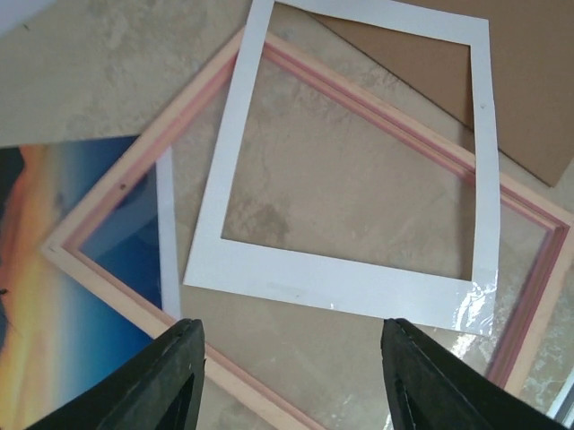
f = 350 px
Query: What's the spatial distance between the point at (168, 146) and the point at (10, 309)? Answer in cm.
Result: approx. 21.3 cm
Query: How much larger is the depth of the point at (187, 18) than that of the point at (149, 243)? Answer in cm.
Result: approx. 8.5 cm
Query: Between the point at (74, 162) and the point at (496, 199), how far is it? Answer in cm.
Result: approx. 44.5 cm
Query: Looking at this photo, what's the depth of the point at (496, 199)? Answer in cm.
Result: approx. 36.6 cm
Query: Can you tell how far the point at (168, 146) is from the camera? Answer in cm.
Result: approx. 37.8 cm
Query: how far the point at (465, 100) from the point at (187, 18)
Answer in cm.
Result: approx. 35.6 cm
